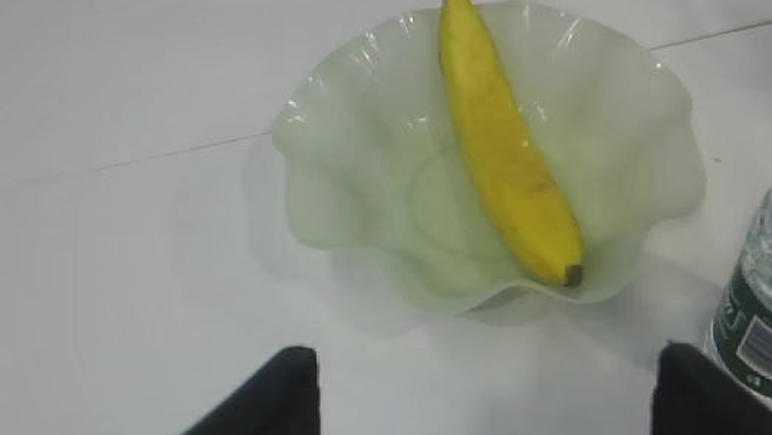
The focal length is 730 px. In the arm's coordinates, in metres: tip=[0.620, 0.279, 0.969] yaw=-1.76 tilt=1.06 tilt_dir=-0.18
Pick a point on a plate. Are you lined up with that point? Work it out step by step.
Plate: at (355, 156)
Where the gripper would land if it went straight down: below the image
Offset right in the image ≈ -0.074 m
Offset up in the image ≈ 0.229 m
Image right, in the arm's axes = (cos(yaw), sin(yaw)) = (cos(-1.76), sin(-1.76)) = (-0.188, -0.982)
Image up, in the arm's axes = (-sin(yaw), cos(yaw)) = (0.982, -0.188)
Move = offset right × image right + offset up × image up = -0.074 × (-0.188, -0.982) + 0.229 × (0.982, -0.188) = (0.239, 0.030) m
Goal = tip + move = (0.620, 0.279) + (0.239, 0.030) = (0.859, 0.309) m
Length of the move = √(0.239² + 0.030²) = 0.241 m
Lined up (within 0.02 m)? 0.241 ≥ 0.02, so no
